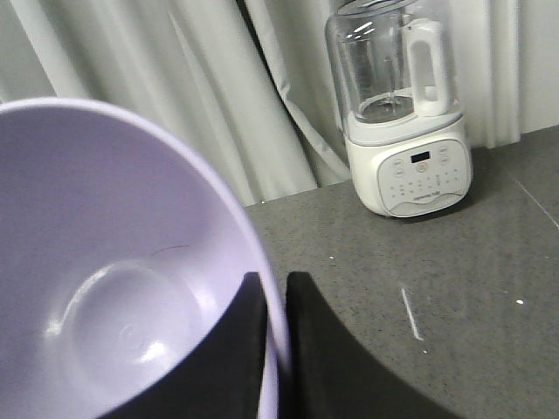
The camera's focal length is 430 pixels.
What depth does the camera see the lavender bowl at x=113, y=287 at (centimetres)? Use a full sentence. The distance between the lens and the lavender bowl at x=113, y=287 is 17.6 centimetres.
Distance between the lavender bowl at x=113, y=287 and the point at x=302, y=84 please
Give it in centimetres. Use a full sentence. The lavender bowl at x=113, y=287 and the point at x=302, y=84 sit about 74.9 centimetres from each other.
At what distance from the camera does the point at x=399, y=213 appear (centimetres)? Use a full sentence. From the lens, the point at x=399, y=213 is about 74.8 centimetres away.
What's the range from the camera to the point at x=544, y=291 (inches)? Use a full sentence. The camera sees the point at x=544, y=291 at a depth of 22.4 inches.
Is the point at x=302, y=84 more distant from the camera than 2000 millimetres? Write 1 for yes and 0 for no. 0
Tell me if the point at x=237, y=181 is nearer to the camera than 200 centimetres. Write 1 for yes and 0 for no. 1
